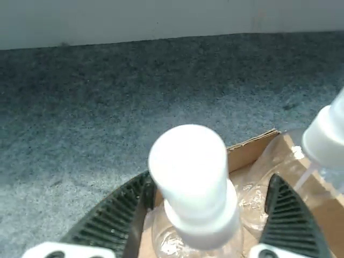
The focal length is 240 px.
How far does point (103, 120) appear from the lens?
0.239 metres

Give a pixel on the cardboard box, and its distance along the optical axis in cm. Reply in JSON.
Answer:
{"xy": [253, 144], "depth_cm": 19.0}

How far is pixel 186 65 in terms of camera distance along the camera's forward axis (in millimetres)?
284

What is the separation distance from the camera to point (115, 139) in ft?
0.751

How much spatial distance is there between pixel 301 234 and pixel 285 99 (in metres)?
0.210

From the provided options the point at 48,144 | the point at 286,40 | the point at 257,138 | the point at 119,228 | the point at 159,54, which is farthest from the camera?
the point at 286,40

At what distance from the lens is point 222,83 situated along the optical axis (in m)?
0.273

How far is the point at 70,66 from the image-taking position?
0.275 m

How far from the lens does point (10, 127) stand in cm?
23.0

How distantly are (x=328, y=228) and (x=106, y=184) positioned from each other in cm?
17.5

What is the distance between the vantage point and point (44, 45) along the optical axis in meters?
0.289

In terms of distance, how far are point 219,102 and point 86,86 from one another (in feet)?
0.472

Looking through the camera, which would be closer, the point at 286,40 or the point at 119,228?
the point at 119,228

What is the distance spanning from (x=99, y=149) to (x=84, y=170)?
0.074 ft

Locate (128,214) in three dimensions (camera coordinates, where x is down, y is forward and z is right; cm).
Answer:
(3.3, 9.4, -1.9)

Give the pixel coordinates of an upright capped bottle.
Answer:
[188, 172]

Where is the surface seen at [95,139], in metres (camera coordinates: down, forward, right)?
(0.010, 0.228, -0.078)

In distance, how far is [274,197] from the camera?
3.98 inches

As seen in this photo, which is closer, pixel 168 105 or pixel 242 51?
pixel 168 105
